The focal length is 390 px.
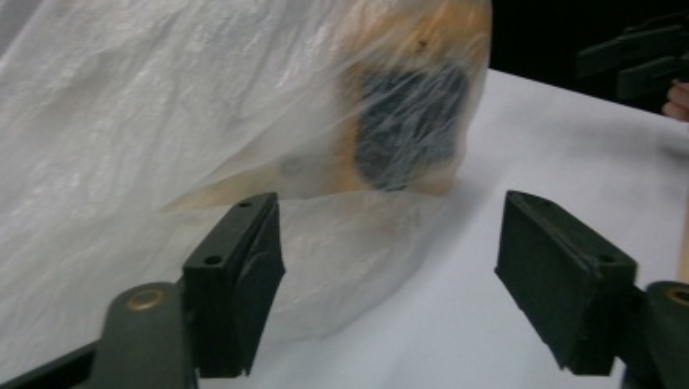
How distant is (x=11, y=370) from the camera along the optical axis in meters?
0.178

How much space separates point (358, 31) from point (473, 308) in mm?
166

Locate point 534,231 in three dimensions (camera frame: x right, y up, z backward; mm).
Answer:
(41, -8, -83)

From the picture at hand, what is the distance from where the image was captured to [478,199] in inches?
12.16

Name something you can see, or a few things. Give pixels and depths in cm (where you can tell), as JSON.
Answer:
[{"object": "bag", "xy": [152, 141]}, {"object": "orange bottle", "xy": [413, 105], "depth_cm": 22.6}]

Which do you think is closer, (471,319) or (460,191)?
(471,319)

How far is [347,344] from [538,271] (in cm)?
14.0

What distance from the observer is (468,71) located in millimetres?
244

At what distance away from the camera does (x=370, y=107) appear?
216mm

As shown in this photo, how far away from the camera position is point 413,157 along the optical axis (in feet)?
0.812

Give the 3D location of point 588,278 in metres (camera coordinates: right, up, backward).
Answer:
(0.042, -0.015, -0.066)

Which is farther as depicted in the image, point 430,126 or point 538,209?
point 430,126

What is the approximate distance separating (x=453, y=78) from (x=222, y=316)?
20.8 cm

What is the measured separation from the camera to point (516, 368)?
19.6 centimetres

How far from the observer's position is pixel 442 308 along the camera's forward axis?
0.222m

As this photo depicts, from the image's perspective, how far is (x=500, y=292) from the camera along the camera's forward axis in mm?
235

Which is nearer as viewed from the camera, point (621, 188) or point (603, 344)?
point (603, 344)

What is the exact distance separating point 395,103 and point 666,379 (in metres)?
0.186
